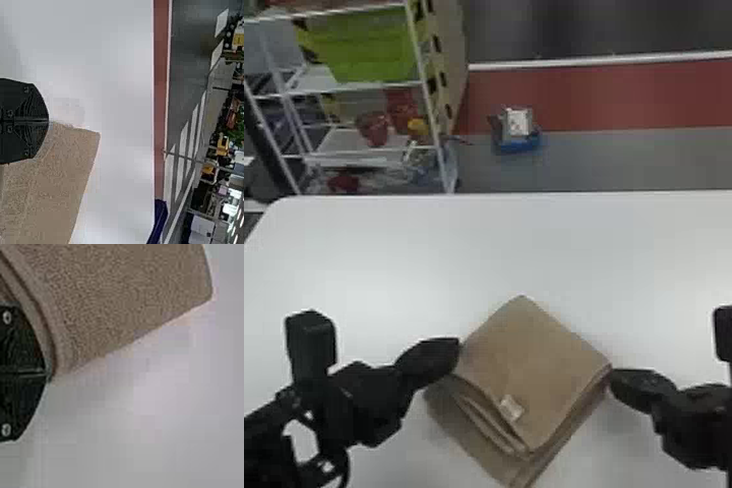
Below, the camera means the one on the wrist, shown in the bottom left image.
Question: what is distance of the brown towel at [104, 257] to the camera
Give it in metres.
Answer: 0.26 meters

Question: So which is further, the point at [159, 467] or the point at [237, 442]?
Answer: the point at [237, 442]

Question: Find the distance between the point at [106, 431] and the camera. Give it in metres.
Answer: 0.25 meters

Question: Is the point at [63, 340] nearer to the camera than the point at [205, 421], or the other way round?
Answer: the point at [63, 340]

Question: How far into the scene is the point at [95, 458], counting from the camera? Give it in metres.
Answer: 0.24 meters

